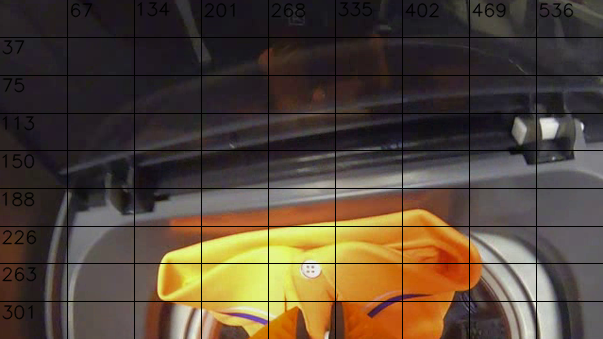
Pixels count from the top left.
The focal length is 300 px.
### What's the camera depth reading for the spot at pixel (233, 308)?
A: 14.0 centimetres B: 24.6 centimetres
A

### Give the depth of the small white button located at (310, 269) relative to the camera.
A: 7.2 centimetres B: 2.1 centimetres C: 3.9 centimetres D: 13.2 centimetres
D

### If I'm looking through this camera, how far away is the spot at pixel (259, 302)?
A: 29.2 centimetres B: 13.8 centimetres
B

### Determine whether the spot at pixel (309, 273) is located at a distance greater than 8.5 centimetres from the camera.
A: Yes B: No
A

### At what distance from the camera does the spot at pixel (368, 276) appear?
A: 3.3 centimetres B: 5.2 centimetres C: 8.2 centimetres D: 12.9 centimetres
D

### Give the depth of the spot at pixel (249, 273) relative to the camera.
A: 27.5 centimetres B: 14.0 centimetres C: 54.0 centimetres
B

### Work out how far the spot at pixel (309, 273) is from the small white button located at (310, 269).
0.2 centimetres

